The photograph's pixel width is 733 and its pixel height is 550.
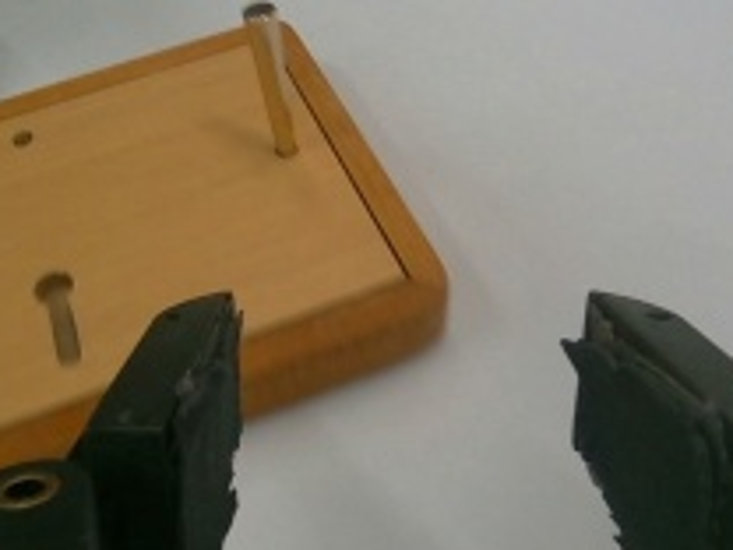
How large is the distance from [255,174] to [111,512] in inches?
5.44

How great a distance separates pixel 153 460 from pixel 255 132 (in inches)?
5.98

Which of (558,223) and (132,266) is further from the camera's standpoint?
(558,223)

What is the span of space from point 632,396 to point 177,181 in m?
0.14

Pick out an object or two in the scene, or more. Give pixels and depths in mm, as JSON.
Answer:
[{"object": "thin upright pin", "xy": [269, 79], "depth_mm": 203}]

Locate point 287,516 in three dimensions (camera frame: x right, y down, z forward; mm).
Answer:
(-18, 53, 166)

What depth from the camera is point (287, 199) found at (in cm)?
19.4

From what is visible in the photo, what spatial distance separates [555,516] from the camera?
163 mm

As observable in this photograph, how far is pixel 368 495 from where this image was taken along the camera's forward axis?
16.8 centimetres

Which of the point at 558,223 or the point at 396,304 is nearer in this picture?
the point at 396,304

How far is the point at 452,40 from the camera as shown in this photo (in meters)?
0.27

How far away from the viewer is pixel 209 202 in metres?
0.20

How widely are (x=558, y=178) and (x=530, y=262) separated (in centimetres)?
3.3

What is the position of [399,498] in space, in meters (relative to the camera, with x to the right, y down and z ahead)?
(0.007, 0.049, 0.167)

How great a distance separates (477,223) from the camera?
8.44 inches

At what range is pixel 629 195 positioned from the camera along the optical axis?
218 millimetres

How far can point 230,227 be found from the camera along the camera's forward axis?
0.19 m

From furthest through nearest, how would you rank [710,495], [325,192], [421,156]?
[421,156] → [325,192] → [710,495]
